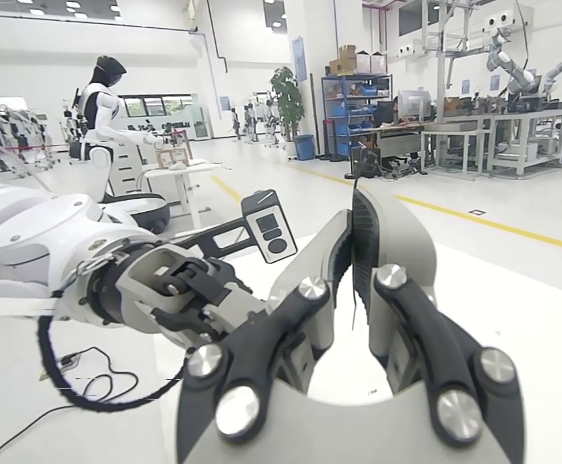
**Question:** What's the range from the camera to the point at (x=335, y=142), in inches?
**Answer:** It's 187.7 in away.

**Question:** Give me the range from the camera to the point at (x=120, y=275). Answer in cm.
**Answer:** Maybe 23.8 cm.

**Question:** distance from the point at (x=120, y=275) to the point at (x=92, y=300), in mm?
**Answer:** I'd say 31 mm.

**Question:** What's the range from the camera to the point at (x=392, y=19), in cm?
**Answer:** Close to 564.3 cm.

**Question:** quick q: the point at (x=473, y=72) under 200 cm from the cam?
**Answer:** no

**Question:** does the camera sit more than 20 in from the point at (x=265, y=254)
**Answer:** no

